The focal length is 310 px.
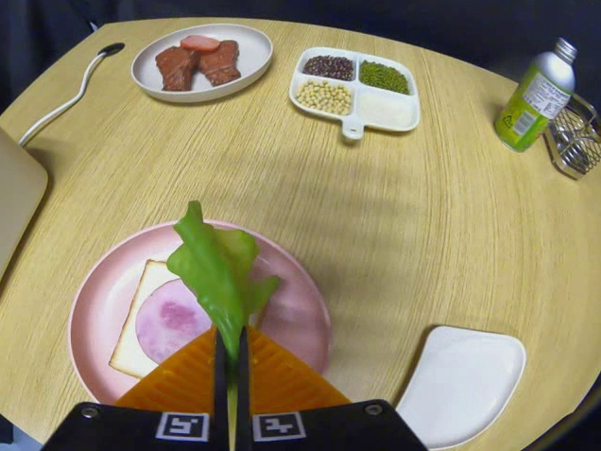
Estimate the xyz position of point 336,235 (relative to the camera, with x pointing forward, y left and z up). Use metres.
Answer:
(0.279, -0.033, -0.011)

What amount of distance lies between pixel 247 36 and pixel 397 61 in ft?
0.803

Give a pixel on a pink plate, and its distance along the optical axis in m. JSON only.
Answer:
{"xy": [93, 307], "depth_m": 0.203}

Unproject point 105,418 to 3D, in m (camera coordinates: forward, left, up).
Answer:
(0.056, 0.048, -0.063)

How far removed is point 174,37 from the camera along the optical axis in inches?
15.16

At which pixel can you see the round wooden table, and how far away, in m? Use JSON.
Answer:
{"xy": [422, 232], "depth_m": 0.286}

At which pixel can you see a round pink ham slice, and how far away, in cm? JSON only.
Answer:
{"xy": [173, 319], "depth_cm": 20.4}

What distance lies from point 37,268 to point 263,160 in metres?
0.277

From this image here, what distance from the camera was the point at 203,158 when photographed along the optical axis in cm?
31.0

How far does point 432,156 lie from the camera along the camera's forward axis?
0.327 meters

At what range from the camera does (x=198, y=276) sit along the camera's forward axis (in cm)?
15.0

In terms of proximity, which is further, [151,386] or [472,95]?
[472,95]

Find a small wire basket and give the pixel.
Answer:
[579, 138]

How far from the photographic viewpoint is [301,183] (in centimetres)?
30.2

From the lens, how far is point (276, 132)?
1.085ft

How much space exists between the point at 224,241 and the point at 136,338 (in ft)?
0.395

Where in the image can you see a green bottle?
(531, 99)

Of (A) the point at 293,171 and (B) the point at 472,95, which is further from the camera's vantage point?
(B) the point at 472,95

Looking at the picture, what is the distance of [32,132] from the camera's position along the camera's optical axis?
0.310 m

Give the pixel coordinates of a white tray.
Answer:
(461, 385)

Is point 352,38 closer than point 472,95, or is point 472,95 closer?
point 472,95

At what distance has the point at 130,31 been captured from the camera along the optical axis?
1.498 feet
